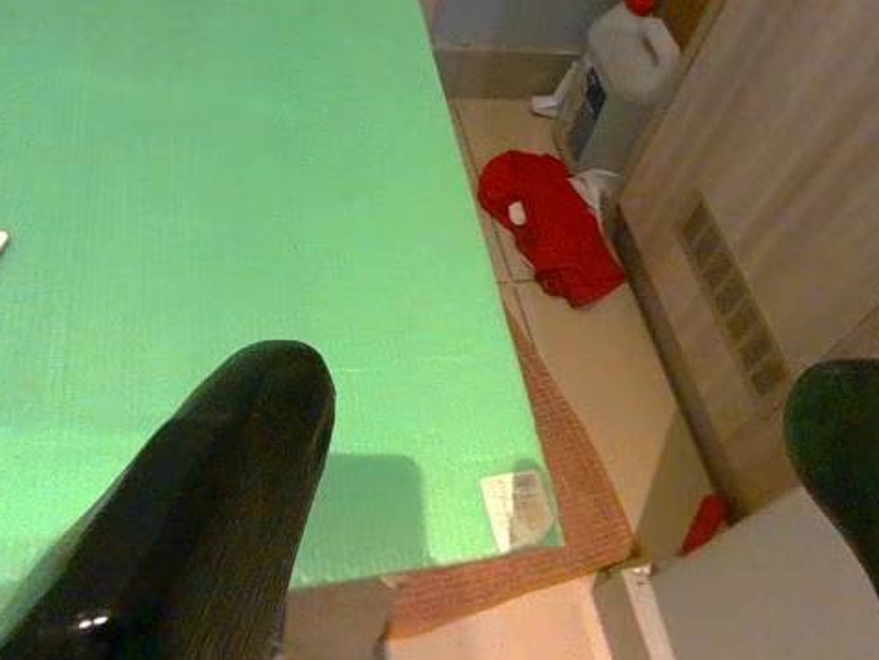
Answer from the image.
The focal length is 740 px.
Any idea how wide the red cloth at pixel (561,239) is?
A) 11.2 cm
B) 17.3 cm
A) 11.2 cm
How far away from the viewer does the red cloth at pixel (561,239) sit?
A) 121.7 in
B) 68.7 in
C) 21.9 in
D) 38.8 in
D) 38.8 in
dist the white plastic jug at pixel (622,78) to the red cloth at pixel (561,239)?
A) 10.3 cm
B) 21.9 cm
B) 21.9 cm
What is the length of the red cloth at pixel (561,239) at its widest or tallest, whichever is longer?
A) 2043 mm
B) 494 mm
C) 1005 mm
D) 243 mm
D) 243 mm
